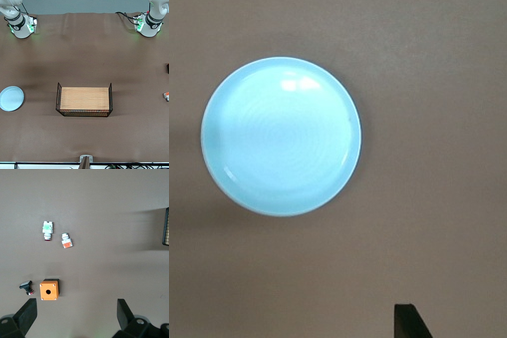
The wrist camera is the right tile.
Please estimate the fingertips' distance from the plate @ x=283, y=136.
311 mm away.
